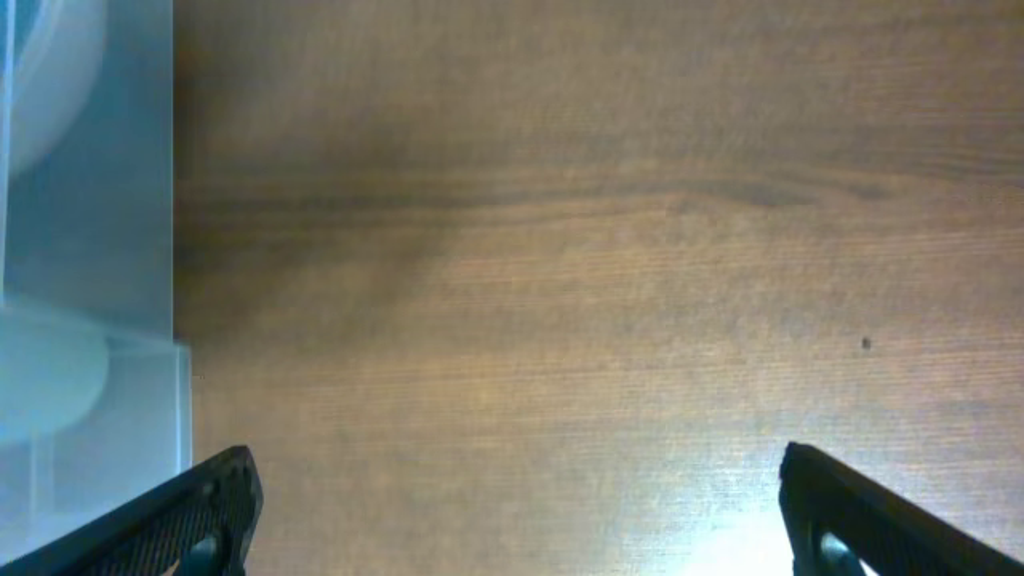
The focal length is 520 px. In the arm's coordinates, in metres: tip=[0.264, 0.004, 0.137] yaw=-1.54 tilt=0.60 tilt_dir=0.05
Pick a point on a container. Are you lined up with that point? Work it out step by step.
Container: pixel (93, 362)
Where the gripper would land if lowered vertically: (513, 415)
Error right in the picture ≈ -0.158 m
Error up in the picture ≈ 0.022 m
Picture right, in the arm's axes = (cos(yaw), sin(yaw)) = (cos(-1.54), sin(-1.54)) = (0.031, -1.000)
Picture up, in the arm's axes = (-sin(yaw), cos(yaw)) = (1.000, 0.031)
Move = error right · picture right + error up · picture up = -0.158 · (0.031, -1.000) + 0.022 · (1.000, 0.031) = (0.017, 0.159) m
Target = tip + move = (0.264, 0.004) + (0.017, 0.159) = (0.281, 0.163) m
Distance to move = √(0.017² + 0.159²) = 0.160 m
Lined up (within 0.02 m)? 0.160 ≥ 0.02, so no
